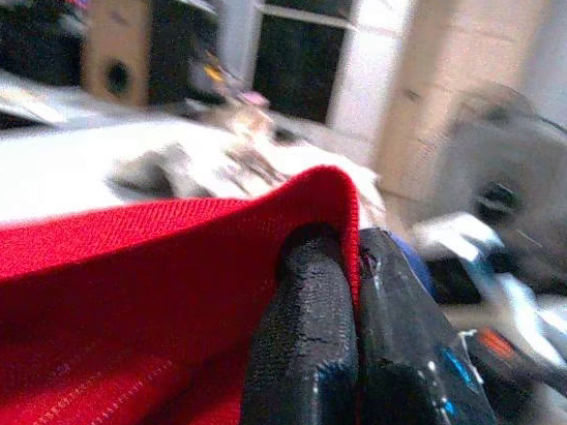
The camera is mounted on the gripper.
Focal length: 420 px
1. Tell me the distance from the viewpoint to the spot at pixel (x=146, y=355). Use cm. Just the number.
11.3
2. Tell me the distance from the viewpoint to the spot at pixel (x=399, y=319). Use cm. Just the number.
6.3
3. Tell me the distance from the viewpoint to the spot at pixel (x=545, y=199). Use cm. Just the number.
94.5
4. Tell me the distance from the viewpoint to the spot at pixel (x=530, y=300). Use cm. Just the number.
24.4
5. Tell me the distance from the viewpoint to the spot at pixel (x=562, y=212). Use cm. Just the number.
92.5
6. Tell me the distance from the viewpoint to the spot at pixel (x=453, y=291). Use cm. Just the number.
24.3
